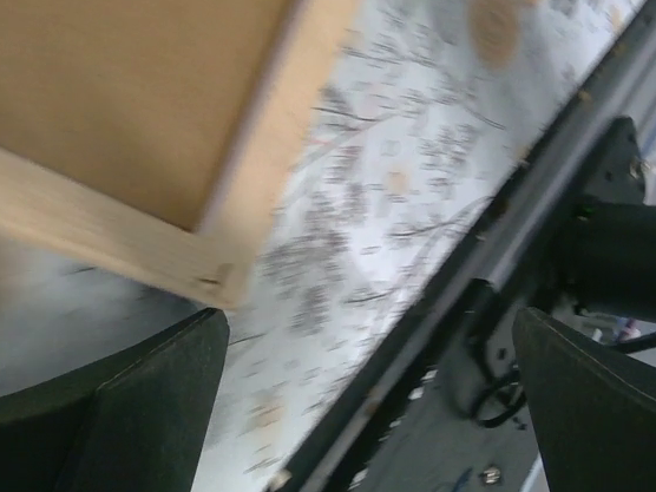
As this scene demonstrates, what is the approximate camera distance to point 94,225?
0.13 meters

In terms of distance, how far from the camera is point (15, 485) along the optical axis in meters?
0.07

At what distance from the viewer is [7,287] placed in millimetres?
123

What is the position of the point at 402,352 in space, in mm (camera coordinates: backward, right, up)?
(-216, 33, -46)

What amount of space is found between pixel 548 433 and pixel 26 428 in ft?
0.34

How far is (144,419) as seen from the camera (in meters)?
0.10

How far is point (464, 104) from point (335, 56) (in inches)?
2.87

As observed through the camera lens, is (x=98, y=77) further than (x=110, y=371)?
Yes

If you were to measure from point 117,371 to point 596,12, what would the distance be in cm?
32.1

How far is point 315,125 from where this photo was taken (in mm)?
172

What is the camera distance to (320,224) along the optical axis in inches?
6.97

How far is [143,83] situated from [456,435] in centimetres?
19.5

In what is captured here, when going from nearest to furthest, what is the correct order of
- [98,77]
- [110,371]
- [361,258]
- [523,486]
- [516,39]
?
[110,371], [98,77], [361,258], [516,39], [523,486]

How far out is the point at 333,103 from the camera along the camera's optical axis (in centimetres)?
17.6

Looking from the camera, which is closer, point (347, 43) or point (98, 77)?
point (98, 77)

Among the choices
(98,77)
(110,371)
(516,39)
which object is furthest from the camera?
(516,39)

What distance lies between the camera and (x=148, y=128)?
0.13 meters

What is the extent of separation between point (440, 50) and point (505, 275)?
4.39 inches

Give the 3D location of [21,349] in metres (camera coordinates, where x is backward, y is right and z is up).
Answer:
(-0.126, -0.072, -0.025)

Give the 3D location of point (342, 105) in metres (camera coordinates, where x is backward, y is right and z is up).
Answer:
(-0.179, 0.006, 0.049)

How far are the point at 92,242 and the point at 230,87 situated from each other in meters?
0.06

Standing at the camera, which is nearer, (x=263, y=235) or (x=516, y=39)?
(x=263, y=235)

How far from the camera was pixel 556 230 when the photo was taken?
0.26m
